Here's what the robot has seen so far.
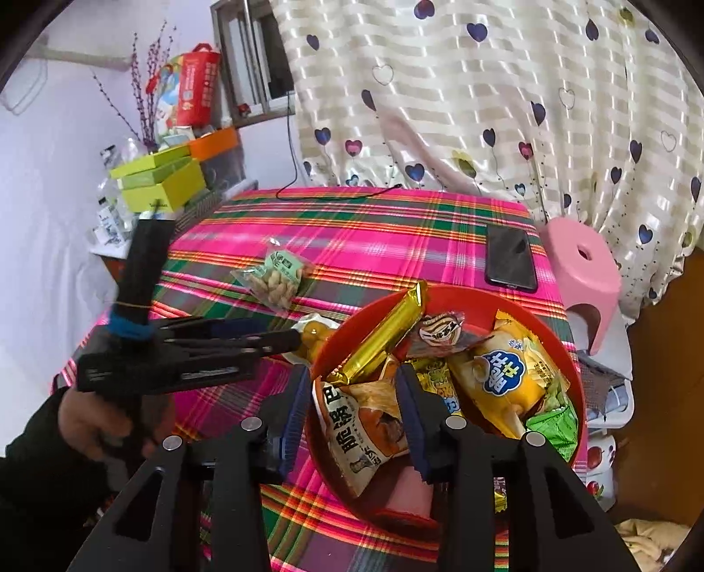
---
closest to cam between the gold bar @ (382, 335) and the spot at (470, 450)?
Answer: The spot at (470, 450)
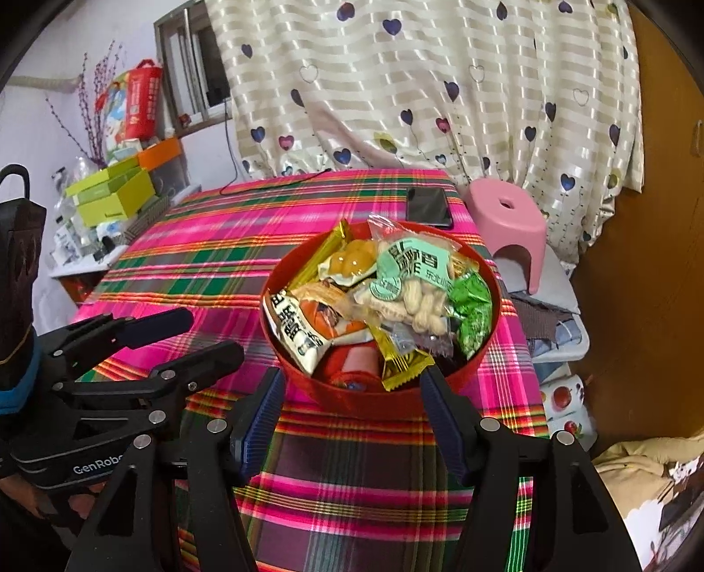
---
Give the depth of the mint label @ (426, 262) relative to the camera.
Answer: Approx. 18.2 cm
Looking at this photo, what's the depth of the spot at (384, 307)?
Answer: Approx. 18.6 cm
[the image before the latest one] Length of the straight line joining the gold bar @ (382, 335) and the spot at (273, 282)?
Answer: Approx. 16.7 cm
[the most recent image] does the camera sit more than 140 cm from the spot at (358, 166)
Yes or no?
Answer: No
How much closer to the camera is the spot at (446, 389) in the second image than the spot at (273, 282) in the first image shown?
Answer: 23.1 cm
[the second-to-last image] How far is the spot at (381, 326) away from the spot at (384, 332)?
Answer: Approx. 0.7 cm
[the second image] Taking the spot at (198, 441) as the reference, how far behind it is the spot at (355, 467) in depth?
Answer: Approx. 10.4 cm
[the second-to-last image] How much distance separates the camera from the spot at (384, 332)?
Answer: Approx. 22.1 cm
